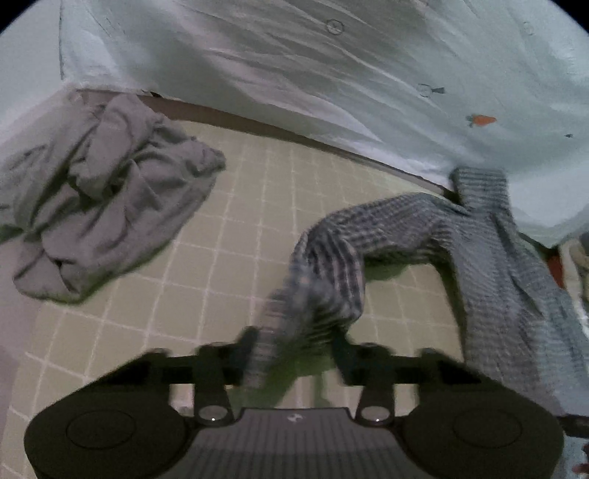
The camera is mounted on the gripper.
In camera coordinates, the spot at pixel (337, 397) has a depth of 7.3 inches.
Looking through the camera, the green gridded tabletop at (228, 236) is about 10.4 inches away.
The range from the camera to the spot at pixel (222, 53) is 12.6 inches.
The distance between the lens and the spot at pixel (461, 189) is 20.3 inches.
The depth at the spot at pixel (200, 175) is 11.3 inches.
The z-distance from the camera to the spot at pixel (352, 93) is 15.4 inches.
Judging by eye, the spot at pixel (392, 100) is 15.7 inches from the camera.
The depth of the spot at pixel (250, 61) is 13.3 inches.
